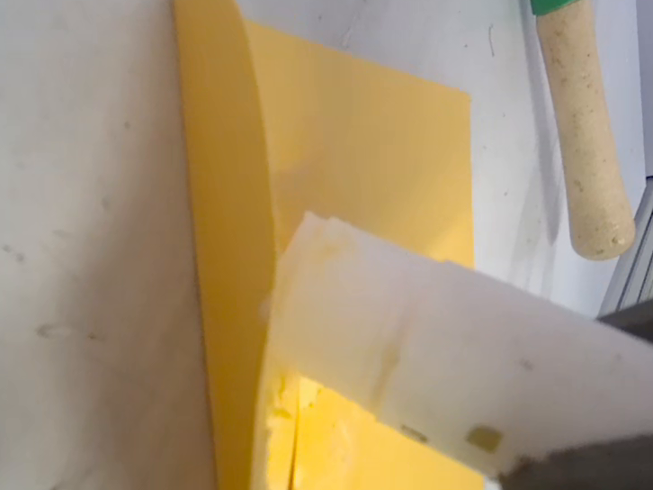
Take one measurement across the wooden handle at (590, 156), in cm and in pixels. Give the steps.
Actual size ≈ 8.7 cm
Opposite edges: (565, 5), (607, 258)
Size in the image = √((607 − 565)² + (258 − 5)²) = 256 px
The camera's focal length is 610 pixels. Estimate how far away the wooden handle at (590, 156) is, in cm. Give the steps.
Distance = focal length × actual size / size in the image = 610 × 8.7 / 256 = 20.7 cm
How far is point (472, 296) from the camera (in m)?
0.082
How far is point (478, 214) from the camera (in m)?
0.183
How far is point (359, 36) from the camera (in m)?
0.126
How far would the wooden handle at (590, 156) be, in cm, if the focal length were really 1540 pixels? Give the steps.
Distance = focal length × actual size / size in the image = 1540 × 8.7 / 256 = 52.3 cm
